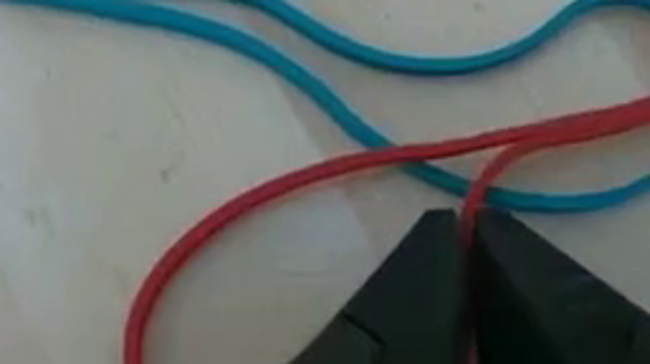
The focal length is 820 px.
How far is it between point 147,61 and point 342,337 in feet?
0.187

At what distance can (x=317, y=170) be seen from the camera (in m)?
0.110

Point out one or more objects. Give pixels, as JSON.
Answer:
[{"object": "red rubber band", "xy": [593, 117]}]

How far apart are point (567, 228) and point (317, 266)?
0.034 m

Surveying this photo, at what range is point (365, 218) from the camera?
0.109 meters

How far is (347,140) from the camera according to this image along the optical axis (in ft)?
0.365

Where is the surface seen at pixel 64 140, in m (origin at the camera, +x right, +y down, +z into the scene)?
(-0.034, -0.006, 0.110)

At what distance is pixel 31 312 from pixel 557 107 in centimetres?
7.4

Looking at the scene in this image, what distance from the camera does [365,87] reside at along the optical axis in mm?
114

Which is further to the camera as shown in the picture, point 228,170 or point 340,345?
point 228,170

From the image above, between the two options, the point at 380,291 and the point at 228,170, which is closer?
the point at 380,291

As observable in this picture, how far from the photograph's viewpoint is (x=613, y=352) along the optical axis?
0.067 metres

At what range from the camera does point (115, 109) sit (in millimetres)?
111

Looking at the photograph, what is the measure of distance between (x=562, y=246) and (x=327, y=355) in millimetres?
52

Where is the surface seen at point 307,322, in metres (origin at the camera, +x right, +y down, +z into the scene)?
(-0.002, 0.018, 0.107)

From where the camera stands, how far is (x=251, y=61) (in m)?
0.113

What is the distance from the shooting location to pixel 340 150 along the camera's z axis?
0.111 metres
